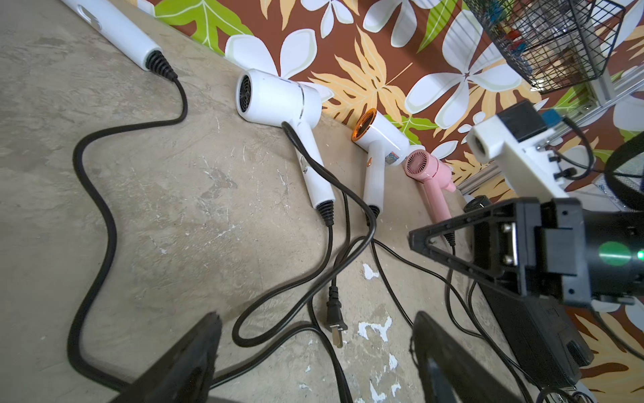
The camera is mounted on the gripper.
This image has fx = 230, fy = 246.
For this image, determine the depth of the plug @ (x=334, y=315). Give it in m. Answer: About 0.221 m.
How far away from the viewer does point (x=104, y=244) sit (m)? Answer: About 0.169 m.
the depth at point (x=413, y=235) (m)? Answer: About 0.196 m.
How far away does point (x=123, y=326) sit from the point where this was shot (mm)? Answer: About 152 mm.
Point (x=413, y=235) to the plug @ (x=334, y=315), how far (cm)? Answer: About 10.6 cm.
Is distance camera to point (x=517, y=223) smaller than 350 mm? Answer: Yes.
